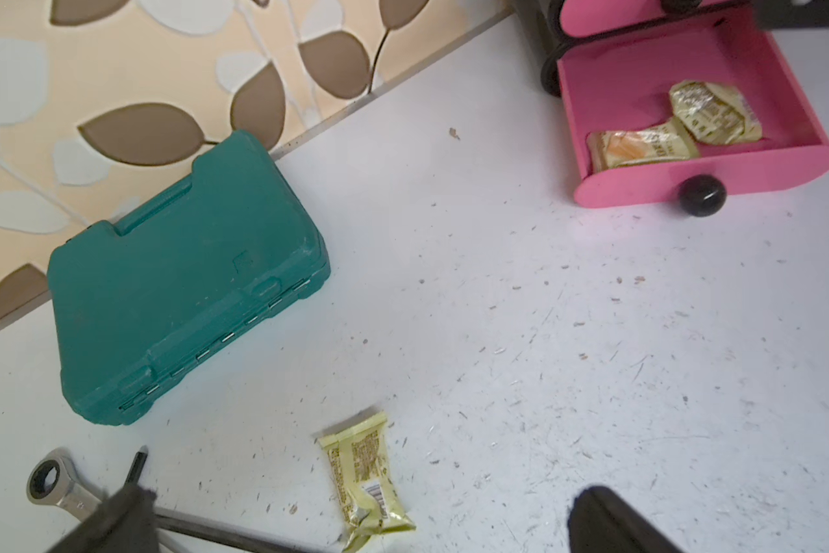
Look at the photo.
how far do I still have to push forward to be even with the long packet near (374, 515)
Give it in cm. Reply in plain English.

In the pointing direction, the distance still to close between the jaws and the long packet near (374, 515) is 12.8 centimetres.

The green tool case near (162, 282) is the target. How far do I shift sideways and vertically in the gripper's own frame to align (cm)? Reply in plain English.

The alignment correction needed for the green tool case near (162, 282) in the gripper frame is 18.0 centimetres left and 10.2 centimetres down.

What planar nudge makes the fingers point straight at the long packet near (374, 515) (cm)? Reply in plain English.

The in-plane displacement between the gripper axis and the long packet near (374, 515) amounts to 0.6 centimetres right and 19.0 centimetres down.

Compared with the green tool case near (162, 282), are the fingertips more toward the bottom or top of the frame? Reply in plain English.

The fingertips are closer to the bottom edge than the green tool case near (162, 282).

